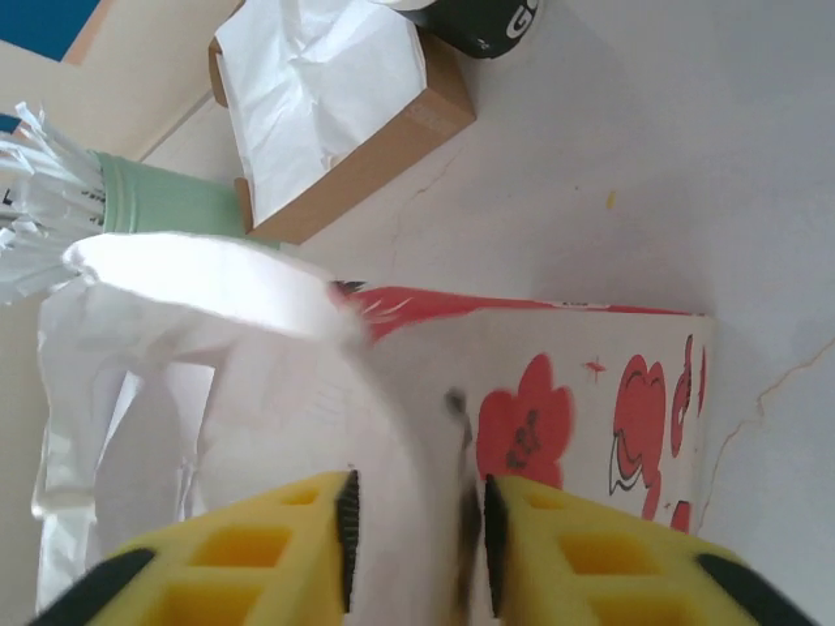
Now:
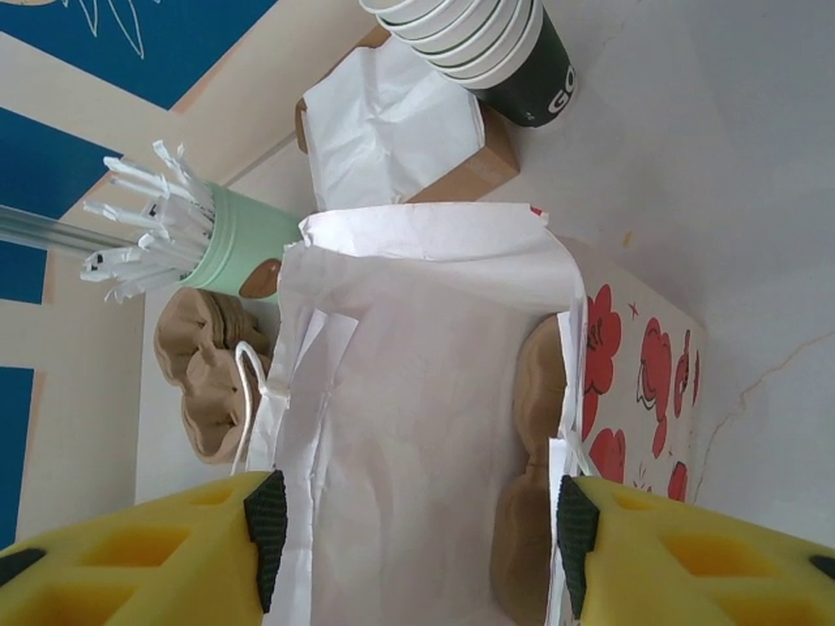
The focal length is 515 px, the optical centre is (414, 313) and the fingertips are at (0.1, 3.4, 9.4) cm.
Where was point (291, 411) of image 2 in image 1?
[105, 519]
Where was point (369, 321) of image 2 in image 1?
[239, 361]
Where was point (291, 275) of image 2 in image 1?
[71, 329]
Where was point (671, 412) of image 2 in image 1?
[667, 457]
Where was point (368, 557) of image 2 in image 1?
out of view
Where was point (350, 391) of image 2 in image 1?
[230, 452]
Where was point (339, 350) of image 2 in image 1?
[197, 407]
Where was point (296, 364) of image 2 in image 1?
[100, 456]
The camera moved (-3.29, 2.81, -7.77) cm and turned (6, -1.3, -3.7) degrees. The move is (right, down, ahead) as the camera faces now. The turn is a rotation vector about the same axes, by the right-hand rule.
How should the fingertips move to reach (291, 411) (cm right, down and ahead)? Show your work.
Same point in image 1: (105, 519)
Lens distortion: small
Corrected for the turn = (105, 519) rotated by (-6, 1.3, 3.7) degrees = (92, 560)
Shift in x = 92 - 291 = -199 px
Pixels from centre = 92 - 414 = -322 px
Depth = (focal length * move right - pixels from centre * move ahead) / shift = (515 * (-3.29) - (-322) * (-7.77)) / (-199) = (-1694.35 - 2501.94) / (-199) = -4196.29 / (-199) = 21.1 cm
Right of the camera = (x - centre x) * depth / focal length = (291 - 414) * 21.1 / 515 = -5.0 cm
Down from the camera = (y - centre y) * depth / focal length = (411 - 313) * 21.1 / 515 = 4.0 cm
Offset = (right, down, depth) - fingertips = (-5.0, 4.0, 21.1) - (0.1, 3.4, 9.4) = (-5.1, 0.6, 11.7) cm
If I closed now, would that point be between the fingertips? no
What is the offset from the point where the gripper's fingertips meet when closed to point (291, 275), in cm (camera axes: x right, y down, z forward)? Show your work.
Same point in image 1: (71, 329)
Lens distortion: small
Corrected for the turn = (71, 329) rotated by (-6, 1.3, 3.7) degrees = (83, 361)
Shift in x = 83 - 291 = -208 px
Pixels from centre = 83 - 414 = -331 px
Depth = (focal length * move right - pixels from centre * move ahead) / shift = (515 * (-3.29) - (-331) * (-7.77)) / (-208) = (-1694.35 - 2571.87) / (-208) = -4266.22 / (-208) = 20.5 cm
Right of the camera = (x - centre x) * depth / focal length = (291 - 414) * 20.5 / 515 = -4.9 cm
Down from the camera = (y - centre y) * depth / focal length = (275 - 313) * 20.5 / 515 = -1.5 cm
Offset = (right, down, depth) - fingertips = (-4.9, -1.5, 20.5) - (0.1, 3.4, 9.4) = (-5.0, -4.9, 11.1) cm
If I closed now, would that point be between the fingertips? no
